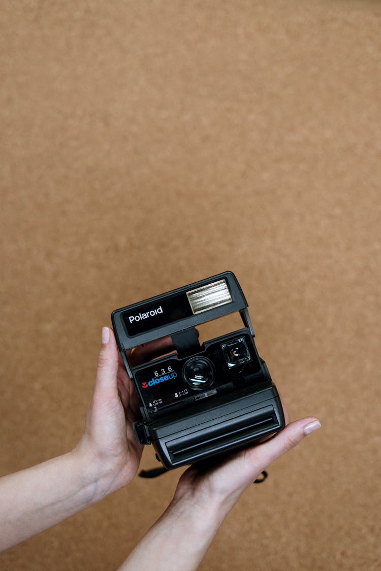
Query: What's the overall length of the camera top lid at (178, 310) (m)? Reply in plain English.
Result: Taking its longest dimension, the camera top lid at (178, 310) measures about 0.113 m.
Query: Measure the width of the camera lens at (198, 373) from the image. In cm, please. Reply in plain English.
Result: Edge to edge, the camera lens at (198, 373) spans 2.9 cm.
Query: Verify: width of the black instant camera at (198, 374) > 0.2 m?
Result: no
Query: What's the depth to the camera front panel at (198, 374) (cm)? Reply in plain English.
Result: The camera front panel at (198, 374) has a depth from the camera of 64.9 cm.
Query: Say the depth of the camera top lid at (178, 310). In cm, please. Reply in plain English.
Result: Looking through the camera, the camera top lid at (178, 310) is about 64.4 cm away.
